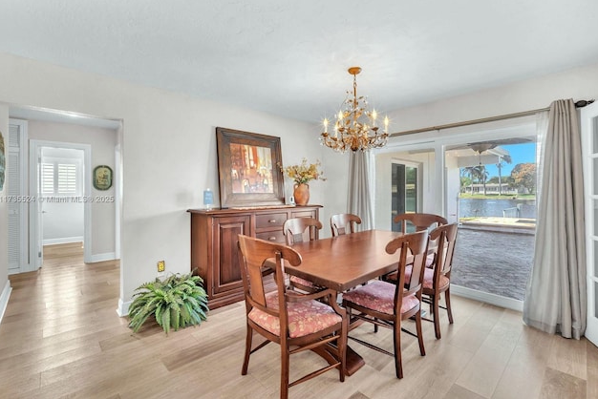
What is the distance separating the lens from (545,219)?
2538 mm

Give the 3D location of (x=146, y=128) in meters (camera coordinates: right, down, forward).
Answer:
(-1.58, -0.74, 2.92)

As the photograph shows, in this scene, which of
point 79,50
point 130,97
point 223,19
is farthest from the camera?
point 130,97

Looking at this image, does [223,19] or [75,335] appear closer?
[223,19]

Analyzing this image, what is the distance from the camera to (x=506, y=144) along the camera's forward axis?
3.06 m

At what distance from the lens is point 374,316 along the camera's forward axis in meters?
1.95

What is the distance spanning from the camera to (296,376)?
190 centimetres

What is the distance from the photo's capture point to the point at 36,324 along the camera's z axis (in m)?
2.60

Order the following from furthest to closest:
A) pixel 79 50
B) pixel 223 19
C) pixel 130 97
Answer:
pixel 130 97 > pixel 79 50 > pixel 223 19

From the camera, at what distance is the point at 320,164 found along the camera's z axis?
466 centimetres

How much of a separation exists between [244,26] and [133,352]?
2.53 m

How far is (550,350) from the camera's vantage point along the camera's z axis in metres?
2.20

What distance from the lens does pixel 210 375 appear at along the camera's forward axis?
75.1 inches

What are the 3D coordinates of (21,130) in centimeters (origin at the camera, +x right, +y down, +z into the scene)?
(-413, -103, 418)

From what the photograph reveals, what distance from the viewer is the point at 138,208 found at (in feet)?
9.40

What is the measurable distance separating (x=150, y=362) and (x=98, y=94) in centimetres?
239

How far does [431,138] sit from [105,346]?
12.9 ft

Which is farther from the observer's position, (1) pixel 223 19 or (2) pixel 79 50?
(2) pixel 79 50

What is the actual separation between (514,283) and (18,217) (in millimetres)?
6637

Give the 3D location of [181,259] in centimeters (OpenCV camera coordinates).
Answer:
(-132, 67, 318)

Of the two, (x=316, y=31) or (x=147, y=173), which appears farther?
(x=147, y=173)

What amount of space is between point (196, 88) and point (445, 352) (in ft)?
10.9

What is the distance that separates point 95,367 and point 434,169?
3.87m
